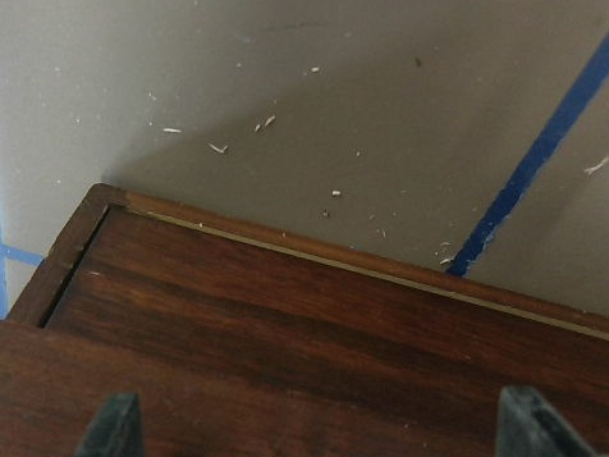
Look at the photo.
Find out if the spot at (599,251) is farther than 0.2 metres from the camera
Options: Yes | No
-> Yes
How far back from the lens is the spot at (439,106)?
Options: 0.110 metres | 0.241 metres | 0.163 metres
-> 0.241 metres
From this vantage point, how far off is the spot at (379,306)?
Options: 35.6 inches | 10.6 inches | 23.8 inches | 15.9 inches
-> 10.6 inches
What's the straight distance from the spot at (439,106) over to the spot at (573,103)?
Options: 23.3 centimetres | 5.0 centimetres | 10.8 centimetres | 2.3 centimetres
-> 5.0 centimetres
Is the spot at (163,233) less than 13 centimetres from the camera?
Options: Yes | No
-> No
